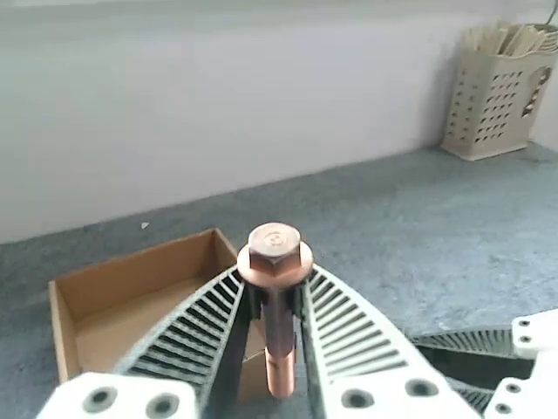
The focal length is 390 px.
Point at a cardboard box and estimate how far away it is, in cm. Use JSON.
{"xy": [105, 305], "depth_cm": 36.6}
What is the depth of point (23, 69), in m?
0.373
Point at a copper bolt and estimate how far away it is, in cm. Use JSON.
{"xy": [275, 261], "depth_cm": 11.4}
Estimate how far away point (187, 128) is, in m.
0.473
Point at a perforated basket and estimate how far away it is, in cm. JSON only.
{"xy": [499, 92], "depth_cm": 57.7}
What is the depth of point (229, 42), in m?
0.441
